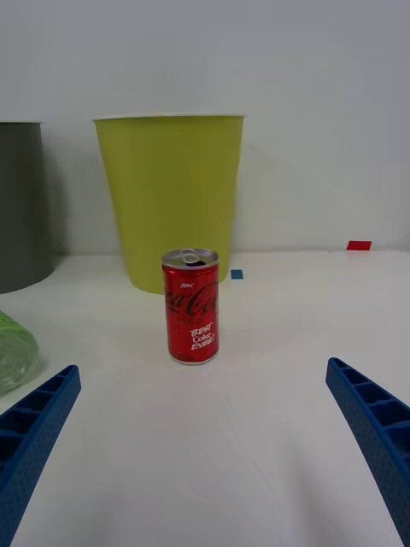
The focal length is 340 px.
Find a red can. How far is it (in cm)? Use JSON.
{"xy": [191, 304], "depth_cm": 29.8}
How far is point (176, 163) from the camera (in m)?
0.386
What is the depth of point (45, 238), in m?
0.528
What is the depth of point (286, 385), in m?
0.301
